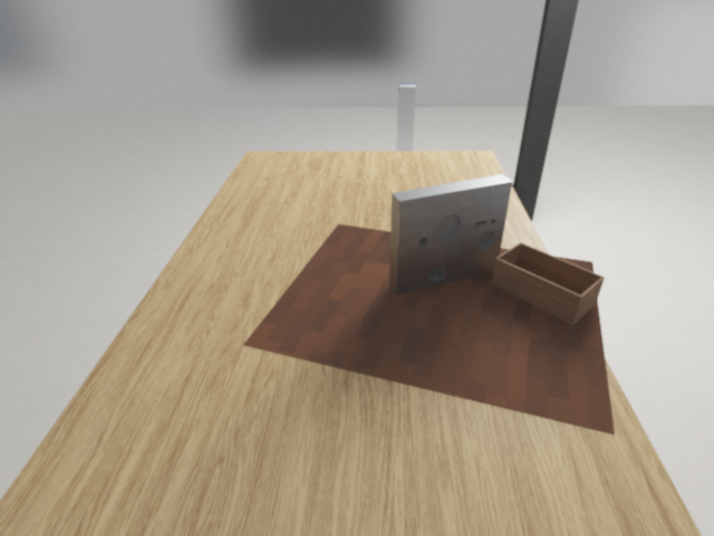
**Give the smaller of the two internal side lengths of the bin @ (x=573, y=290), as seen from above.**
About 6.0cm

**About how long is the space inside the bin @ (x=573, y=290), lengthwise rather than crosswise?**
About 12.4cm

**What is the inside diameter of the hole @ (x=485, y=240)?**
About 3.1cm

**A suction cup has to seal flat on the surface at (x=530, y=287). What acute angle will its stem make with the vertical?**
About 90 degrees

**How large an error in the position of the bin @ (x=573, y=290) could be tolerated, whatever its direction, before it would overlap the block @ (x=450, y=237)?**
About 1.3cm

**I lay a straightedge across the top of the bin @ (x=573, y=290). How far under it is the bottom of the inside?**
About 4.4cm

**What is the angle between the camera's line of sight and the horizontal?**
About 33 degrees

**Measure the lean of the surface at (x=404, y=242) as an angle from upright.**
About 0 degrees

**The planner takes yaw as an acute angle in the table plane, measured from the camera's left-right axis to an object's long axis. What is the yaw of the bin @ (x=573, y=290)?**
About 48 degrees

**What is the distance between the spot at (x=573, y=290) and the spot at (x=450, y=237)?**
About 19.6cm

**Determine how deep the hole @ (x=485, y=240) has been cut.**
About 0.8cm

